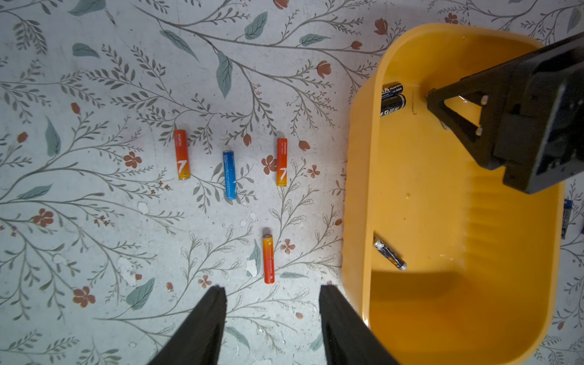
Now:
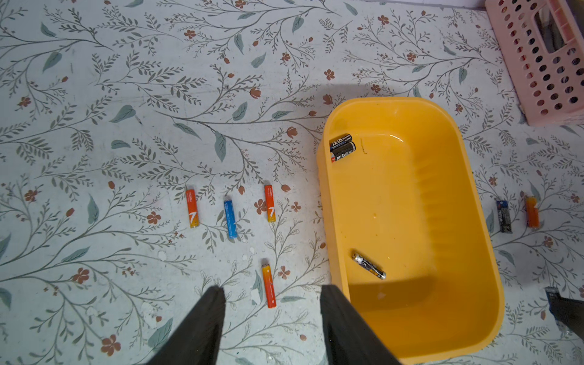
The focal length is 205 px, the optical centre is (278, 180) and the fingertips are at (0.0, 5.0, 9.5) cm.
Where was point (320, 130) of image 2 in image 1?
[363, 72]
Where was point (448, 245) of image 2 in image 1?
[490, 244]
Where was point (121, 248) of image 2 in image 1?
[92, 191]
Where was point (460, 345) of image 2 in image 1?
[482, 360]
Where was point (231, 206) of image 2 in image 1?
[232, 160]
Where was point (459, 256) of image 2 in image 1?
[503, 260]
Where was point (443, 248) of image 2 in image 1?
[481, 246]
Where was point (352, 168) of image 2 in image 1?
[394, 131]
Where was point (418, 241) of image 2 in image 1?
[451, 232]
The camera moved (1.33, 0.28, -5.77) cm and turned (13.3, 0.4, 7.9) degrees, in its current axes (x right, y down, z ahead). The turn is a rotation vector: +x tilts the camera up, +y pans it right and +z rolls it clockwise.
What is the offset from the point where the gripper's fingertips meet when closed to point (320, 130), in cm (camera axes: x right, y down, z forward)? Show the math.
In image 1: (363, 72)
Lens distortion: small
Corrected for the turn = (363, 72) rotated by (-13.3, -0.4, -7.9) degrees = (343, 118)
Disparity in x = 343 - 320 = 23 px
Pixels from centre = 343 - 278 = 65 px
Depth = (focal length · move right - pixels from centre · move ahead) / disparity = (205 · 1.33 - 65 · (-5.77)) / 23 = (272.65 - (-375.05)) / 23 = 647.7 / 23 = 28.2 cm
Right of the camera ≈ 5.8 cm
Down from the camera ≈ -6.5 cm
Offset = (right, down, depth) - fingertips = (5.8, -6.5, 28.2) - (0.0, 5.0, 9.5) = (5.8, -11.5, 18.7) cm
Is that point where the fingertips would close? no
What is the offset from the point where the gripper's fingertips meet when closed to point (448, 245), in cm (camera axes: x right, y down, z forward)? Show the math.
In image 1: (490, 244)
Lens distortion: small
Corrected for the turn = (490, 244) rotated by (-13.3, -0.4, -7.9) degrees = (516, 267)
Disparity in x = 516 - 448 = 68 px
Pixels from centre = 516 - 278 = 238 px
Depth = (focal length · move right - pixels from centre · move ahead) / disparity = (205 · 1.33 - 238 · (-5.77)) / 68 = (272.65 - (-1373.26)) / 68 = 1645.91 / 68 = 24.2 cm
Right of the camera ≈ 20.2 cm
Down from the camera ≈ 7.2 cm
Offset = (right, down, depth) - fingertips = (20.2, 7.2, 24.2) - (0.0, 5.0, 9.5) = (20.2, 2.2, 14.7) cm
Is that point where the fingertips would close? no
